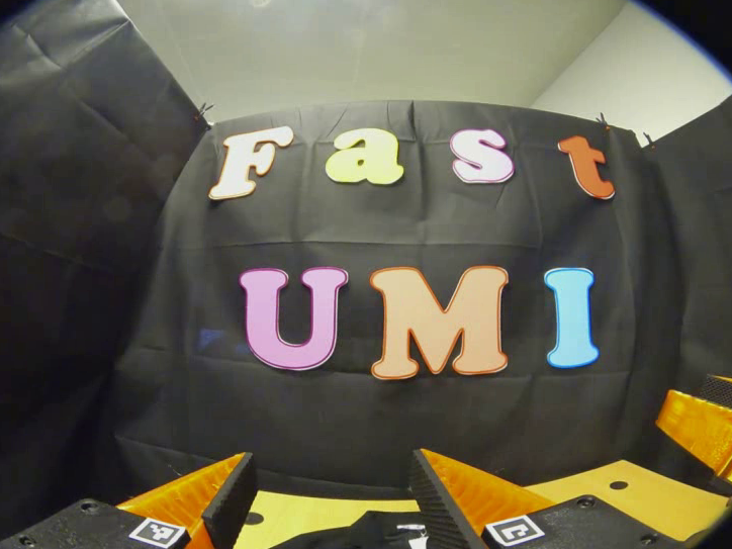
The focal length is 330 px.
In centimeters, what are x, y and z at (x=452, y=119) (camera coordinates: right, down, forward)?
(27.5, -54.4, 85.5)

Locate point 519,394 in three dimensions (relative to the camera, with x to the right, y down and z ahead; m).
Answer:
(0.375, 0.314, 0.651)

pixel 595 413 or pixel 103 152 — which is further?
pixel 595 413

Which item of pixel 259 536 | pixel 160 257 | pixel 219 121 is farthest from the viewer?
pixel 219 121

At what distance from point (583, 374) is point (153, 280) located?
1224 mm

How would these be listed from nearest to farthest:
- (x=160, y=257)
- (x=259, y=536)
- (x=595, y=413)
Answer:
(x=259, y=536), (x=595, y=413), (x=160, y=257)

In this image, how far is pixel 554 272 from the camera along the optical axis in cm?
71.2

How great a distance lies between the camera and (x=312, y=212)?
83.1 centimetres

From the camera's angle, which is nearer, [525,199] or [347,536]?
[347,536]

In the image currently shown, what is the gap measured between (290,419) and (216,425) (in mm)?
220

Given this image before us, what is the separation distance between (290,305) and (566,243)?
2.455ft

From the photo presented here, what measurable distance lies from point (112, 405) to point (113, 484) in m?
0.299

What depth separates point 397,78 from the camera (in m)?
1.558

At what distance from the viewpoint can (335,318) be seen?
742mm

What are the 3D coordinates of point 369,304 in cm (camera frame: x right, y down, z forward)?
(0.9, 8.0, 74.2)

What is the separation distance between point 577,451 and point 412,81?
2097mm

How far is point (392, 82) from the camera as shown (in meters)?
1.594

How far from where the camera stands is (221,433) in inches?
26.98

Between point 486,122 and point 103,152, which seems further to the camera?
point 486,122

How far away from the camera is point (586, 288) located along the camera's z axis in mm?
694

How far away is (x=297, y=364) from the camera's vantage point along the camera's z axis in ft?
2.396

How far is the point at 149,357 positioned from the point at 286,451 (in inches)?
19.09

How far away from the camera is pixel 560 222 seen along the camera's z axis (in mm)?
733
